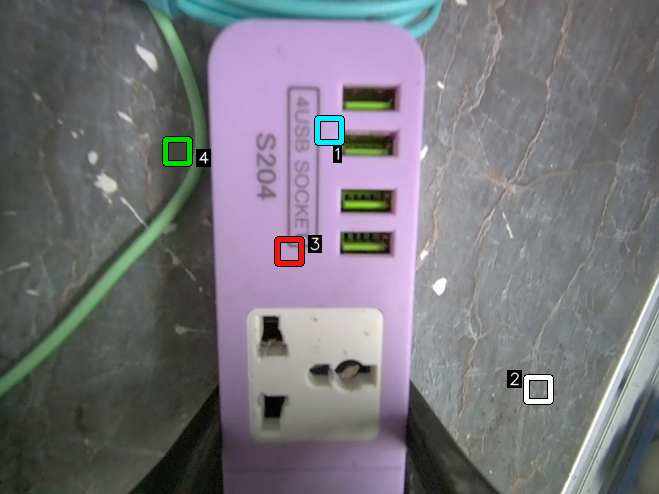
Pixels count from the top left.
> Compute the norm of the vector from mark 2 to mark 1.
about 0.184 m
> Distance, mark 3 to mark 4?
about 0.050 m
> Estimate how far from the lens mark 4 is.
about 0.083 m
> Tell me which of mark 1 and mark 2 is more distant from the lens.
mark 2
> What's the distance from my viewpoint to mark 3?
about 0.067 m
